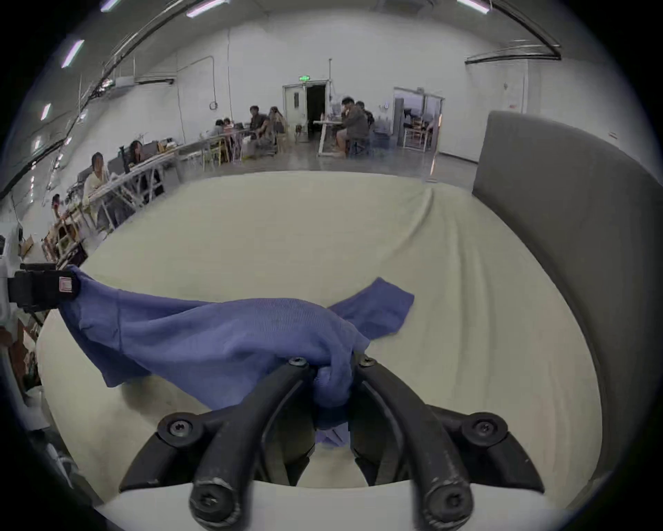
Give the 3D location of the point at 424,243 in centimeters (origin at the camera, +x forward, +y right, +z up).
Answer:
(48.0, 24.7, 5.9)

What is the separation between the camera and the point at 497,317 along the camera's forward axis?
29.5 centimetres

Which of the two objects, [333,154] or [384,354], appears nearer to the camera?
[384,354]

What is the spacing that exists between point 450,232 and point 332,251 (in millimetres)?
377

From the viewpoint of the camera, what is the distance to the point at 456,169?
4083mm

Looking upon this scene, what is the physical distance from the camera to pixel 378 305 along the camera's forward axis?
1.082ft

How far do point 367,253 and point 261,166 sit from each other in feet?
11.892

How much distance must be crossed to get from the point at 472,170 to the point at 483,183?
5536 millimetres

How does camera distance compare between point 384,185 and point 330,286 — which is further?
point 384,185

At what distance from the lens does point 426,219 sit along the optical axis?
58.5 centimetres

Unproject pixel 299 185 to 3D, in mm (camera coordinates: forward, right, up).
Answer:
(815, -141, 354)

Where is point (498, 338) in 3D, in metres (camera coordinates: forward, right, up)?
(0.260, 0.309, -0.136)

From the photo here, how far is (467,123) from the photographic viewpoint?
445.4 centimetres

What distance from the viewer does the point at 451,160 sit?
4.984 m

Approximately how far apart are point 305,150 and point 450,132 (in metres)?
4.992

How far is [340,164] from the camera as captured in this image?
3242mm

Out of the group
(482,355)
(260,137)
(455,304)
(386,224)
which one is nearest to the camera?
(482,355)

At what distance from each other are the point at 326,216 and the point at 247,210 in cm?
28.6

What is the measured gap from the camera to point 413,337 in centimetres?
28.3

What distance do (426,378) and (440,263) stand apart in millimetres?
276

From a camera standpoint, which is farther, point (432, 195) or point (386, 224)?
point (432, 195)

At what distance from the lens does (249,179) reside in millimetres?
943

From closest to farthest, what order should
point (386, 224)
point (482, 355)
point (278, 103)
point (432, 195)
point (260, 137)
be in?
point (482, 355)
point (386, 224)
point (432, 195)
point (260, 137)
point (278, 103)
